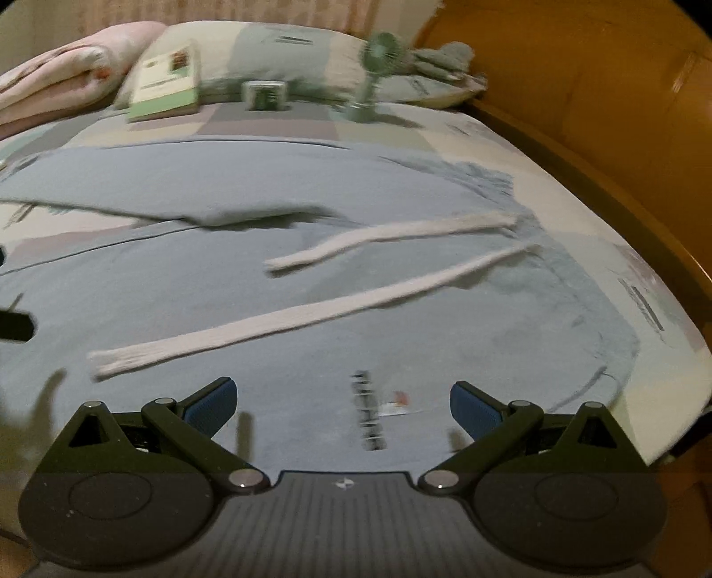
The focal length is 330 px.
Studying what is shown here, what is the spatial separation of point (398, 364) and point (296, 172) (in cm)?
26.5

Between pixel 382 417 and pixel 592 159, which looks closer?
pixel 382 417

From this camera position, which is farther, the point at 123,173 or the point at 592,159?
the point at 592,159

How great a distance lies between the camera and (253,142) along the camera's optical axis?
0.435 meters

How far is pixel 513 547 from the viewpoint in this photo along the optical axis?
37 mm

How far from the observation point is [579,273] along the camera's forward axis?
0.252m

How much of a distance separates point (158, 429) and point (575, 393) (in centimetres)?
24.3

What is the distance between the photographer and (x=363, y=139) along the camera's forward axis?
50.6cm

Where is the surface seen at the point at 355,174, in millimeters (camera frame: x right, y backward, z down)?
(13, -374, -159)

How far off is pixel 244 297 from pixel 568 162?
69.4cm

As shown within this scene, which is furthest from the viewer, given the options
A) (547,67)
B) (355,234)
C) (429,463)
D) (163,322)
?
(547,67)

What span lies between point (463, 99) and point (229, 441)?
3.700ft

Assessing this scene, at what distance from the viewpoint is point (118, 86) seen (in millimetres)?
660

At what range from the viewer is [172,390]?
167 mm

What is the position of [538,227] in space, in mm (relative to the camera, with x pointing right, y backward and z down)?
(204, -301, -84)

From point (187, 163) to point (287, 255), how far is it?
0.795ft

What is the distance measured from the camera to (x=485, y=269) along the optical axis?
26.8cm

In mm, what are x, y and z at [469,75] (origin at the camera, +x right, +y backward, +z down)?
(411, -842, -765)

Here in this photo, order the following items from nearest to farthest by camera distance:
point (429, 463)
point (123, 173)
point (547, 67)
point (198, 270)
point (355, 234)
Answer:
point (429, 463)
point (198, 270)
point (355, 234)
point (123, 173)
point (547, 67)

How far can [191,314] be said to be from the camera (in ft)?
0.680

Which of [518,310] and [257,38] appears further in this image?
[257,38]

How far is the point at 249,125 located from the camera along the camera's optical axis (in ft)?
1.676

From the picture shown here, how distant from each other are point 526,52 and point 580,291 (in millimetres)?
844
